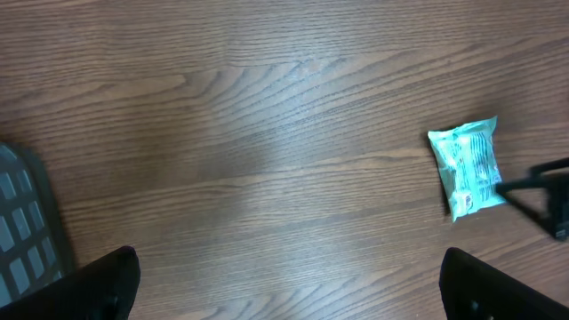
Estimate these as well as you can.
The point at (144, 93) — depth? Tell me briefly.

I'd say 31.6 centimetres.

please estimate depth for the point at (228, 168)
Tell me briefly.

The depth is 34.2 centimetres.

Camera distance of the point at (512, 33)? Tell me briefly.

I'd say 37.0 centimetres.

What is the depth value of the point at (283, 132)? Tell me briefly.

Maybe 34.4 centimetres.

the depth at the point at (14, 20)? Tell me briefly.

28.8 centimetres from the camera.

Looking at this photo, what's the depth of the point at (91, 234)? Tell me briefly.

I'd estimate 33.0 centimetres.

Is the point at (76, 130) less than 57 centimetres out from the lens?

yes

